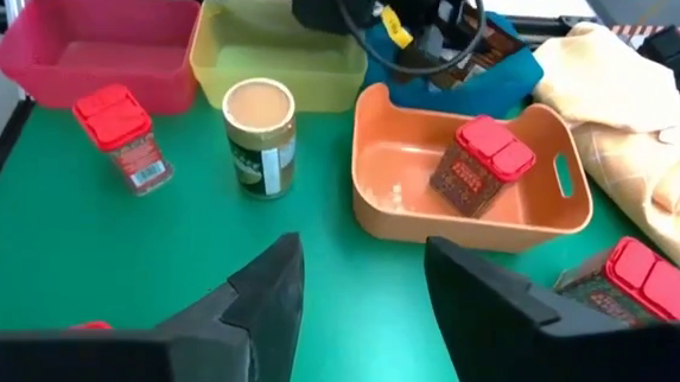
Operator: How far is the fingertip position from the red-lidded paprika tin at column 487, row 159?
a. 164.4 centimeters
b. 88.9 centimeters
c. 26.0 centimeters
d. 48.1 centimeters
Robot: c. 26.0 centimeters
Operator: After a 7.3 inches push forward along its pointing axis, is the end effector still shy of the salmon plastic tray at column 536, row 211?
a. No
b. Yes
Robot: b. Yes
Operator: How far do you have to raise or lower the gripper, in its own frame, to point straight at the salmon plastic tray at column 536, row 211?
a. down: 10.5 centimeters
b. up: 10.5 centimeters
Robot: a. down: 10.5 centimeters
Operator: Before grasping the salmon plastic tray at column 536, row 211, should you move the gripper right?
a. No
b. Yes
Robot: b. Yes
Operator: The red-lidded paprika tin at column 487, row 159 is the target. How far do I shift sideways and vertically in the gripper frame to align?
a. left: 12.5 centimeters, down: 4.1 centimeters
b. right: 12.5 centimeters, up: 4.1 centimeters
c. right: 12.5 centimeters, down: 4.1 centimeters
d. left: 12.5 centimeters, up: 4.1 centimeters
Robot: c. right: 12.5 centimeters, down: 4.1 centimeters
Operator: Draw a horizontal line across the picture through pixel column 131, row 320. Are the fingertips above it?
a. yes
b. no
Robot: a. yes
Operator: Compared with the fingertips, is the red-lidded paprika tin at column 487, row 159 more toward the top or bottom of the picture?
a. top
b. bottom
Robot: a. top
